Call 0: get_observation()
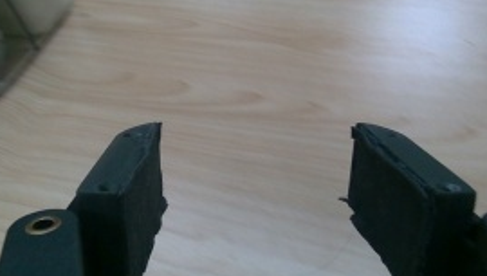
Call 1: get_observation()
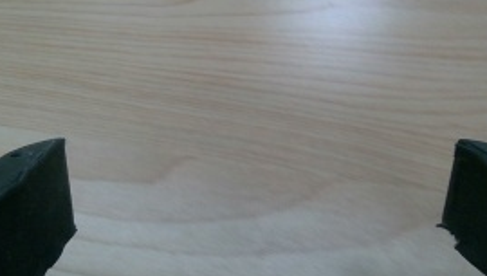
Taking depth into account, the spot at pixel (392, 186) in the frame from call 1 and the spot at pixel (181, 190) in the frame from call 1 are 7.4 centimetres apart.
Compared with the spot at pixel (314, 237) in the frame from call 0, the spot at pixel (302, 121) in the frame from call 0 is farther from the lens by 4.1 centimetres.
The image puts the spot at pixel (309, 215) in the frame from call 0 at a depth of 19.4 centimetres.
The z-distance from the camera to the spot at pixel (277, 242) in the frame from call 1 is 13.0 centimetres.
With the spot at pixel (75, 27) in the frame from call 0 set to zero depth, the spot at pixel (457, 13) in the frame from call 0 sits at -4.2 centimetres.
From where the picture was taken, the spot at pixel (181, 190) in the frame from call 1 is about 14.0 centimetres away.
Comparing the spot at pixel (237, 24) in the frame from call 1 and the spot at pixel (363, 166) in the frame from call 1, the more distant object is the spot at pixel (237, 24) in the frame from call 1.
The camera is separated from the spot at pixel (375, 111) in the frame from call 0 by 22.8 centimetres.
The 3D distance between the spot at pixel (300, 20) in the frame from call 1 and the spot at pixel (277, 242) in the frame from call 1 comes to 10.8 centimetres.
